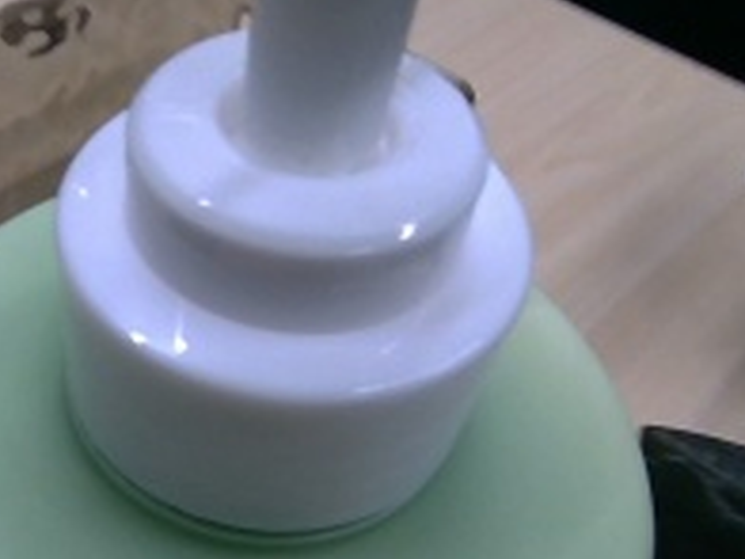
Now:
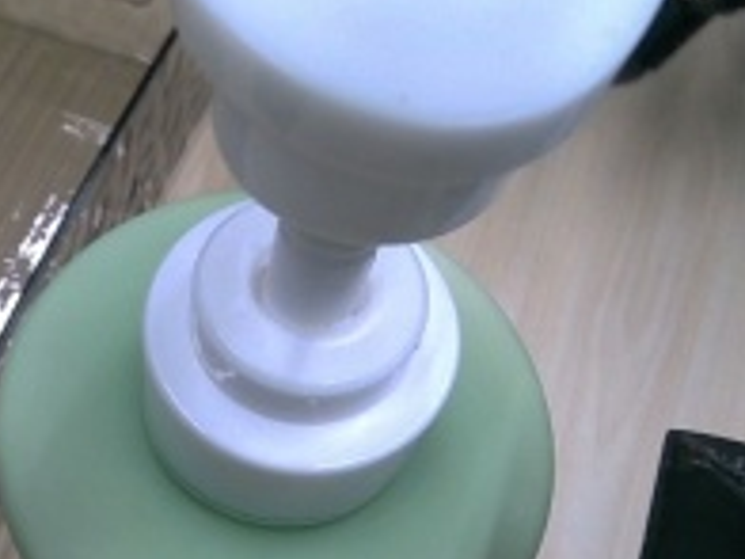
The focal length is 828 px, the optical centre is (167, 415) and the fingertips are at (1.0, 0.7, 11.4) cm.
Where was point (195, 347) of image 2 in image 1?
[122, 191]
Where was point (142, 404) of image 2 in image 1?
[62, 343]
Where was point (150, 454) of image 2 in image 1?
[63, 421]
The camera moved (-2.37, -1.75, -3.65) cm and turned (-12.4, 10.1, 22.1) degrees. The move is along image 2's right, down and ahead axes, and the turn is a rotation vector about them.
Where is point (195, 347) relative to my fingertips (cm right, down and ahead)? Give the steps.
Same point in image 1: (122, 191)
Lens distortion: small
Corrected for the turn = (122, 191) rotated by (12.4, -10.1, -22.1) degrees = (-164, 44)
Disparity in x = -164 - 195 = -359 px
Pixels from centre = -164 - 167 = -331 px
Depth = (focal length * move right - pixels from centre * move ahead) / disparity = (828 * (-2.37) - (-331) * (-3.65)) / (-359) = (-1962.36 - 1208.15) / (-359) = -3170.51 / (-359) = 8.8 cm
Right of the camera = (x - centre x) * depth / focal length = (195 - 167) * 8.8 / 828 = 0.3 cm
Down from the camera = (y - centre y) * depth / focal length = (347 - 415) * 8.8 / 828 = -0.7 cm
From the fingertips = (right, down, depth) - fingertips = (0.3, -0.7, 8.8) - (1.0, 0.7, 11.4) = (-0.7, -1.4, -2.6) cm
Between the fingers? no
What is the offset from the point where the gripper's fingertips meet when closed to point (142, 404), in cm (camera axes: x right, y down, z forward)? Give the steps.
Same point in image 1: (62, 343)
Lens distortion: small
Corrected for the turn = (62, 343) rotated by (12.4, -10.1, -22.1) degrees = (-153, 232)
Disparity in x = -153 - 142 = -295 px
Pixels from centre = -153 - 167 = -320 px
Depth = (focal length * move right - pixels from centre * move ahead) / disparity = (828 * (-2.37) - (-320) * (-3.65)) / (-295) = (-1962.36 - 1168) / (-295) = -3130.36 / (-295) = 10.6 cm
Right of the camera = (x - centre x) * depth / focal length = (142 - 167) * 10.6 / 828 = -0.3 cm
Down from the camera = (y - centre y) * depth / focal length = (404 - 415) * 10.6 / 828 = -0.1 cm
From the fingertips = (right, down, depth) - fingertips = (-0.3, -0.1, 10.6) - (1.0, 0.7, 11.4) = (-1.3, -0.8, -0.8) cm
Between the fingers? maybe
